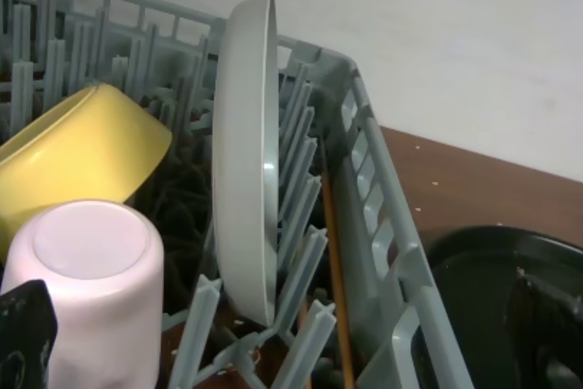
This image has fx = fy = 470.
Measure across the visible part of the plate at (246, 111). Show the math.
Physical span: about 15.9 cm
Edges: (245, 0), (245, 316)
Span in the image = 316 - 0 = 316 px
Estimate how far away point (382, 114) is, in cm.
65.2
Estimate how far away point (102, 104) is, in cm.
25.1
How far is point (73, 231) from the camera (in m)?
0.19
